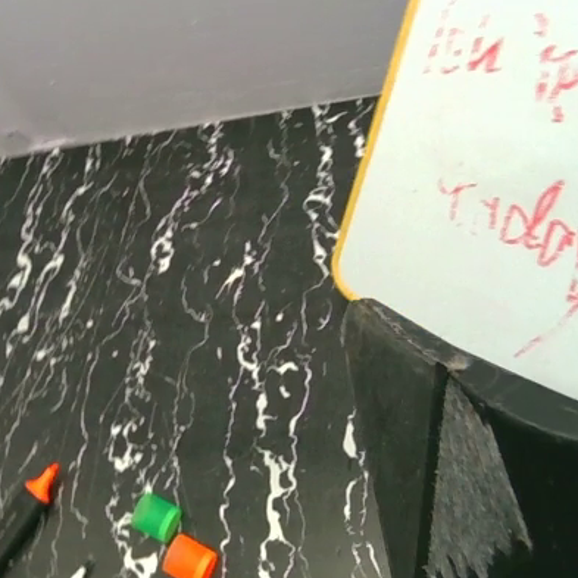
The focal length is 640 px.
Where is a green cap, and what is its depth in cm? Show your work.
Pixel: (156, 515)
Edges: (135, 507), (177, 528)
Apparent size = √((177 - 135)² + (528 - 507)²) = 47 px
Actual size ≈ 3.5 cm
Depth = focal length · actual size / apparent size = 640 · 3.5 / 47 = 47.7 cm
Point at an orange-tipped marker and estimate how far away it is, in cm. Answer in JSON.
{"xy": [27, 508], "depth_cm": 50.5}
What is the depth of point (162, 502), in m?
0.471
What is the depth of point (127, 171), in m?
0.732
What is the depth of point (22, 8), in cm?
66.0
